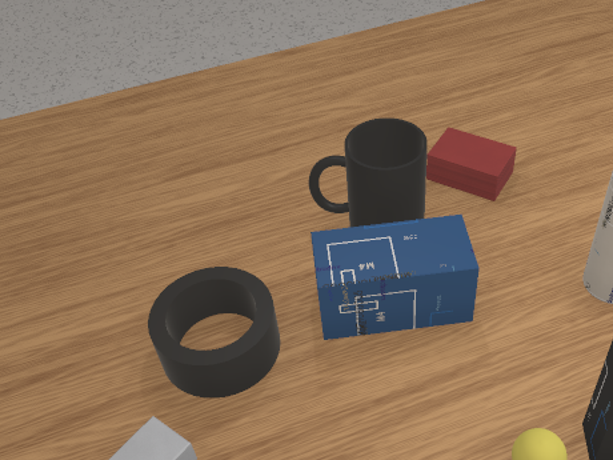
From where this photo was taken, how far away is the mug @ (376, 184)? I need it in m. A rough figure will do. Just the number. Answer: 0.66
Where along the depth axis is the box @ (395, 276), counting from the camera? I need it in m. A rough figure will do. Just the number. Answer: 0.60
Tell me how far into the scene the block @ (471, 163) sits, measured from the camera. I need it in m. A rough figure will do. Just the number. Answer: 0.74
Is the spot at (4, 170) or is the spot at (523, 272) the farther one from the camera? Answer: spot at (4, 170)
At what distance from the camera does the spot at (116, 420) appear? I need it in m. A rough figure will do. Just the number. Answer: 0.61
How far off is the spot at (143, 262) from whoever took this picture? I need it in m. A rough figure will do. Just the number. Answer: 0.73
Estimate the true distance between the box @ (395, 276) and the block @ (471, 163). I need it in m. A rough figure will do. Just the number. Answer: 0.21
